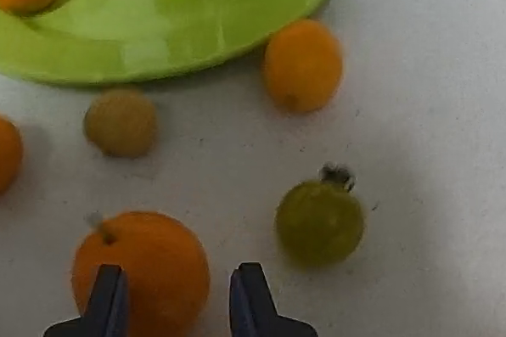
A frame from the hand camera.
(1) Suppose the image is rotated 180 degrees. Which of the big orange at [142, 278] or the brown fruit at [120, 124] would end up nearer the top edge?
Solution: The big orange
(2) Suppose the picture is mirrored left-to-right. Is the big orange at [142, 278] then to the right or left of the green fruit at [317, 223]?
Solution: Right
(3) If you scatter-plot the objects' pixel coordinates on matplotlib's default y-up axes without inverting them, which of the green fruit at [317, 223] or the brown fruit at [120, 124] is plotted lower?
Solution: The brown fruit
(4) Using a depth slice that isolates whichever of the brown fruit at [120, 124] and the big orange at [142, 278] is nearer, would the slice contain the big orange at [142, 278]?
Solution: Yes
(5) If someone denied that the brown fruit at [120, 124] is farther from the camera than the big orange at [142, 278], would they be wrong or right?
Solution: Wrong
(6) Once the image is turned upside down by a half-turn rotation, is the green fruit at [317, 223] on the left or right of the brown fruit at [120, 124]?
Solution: Left
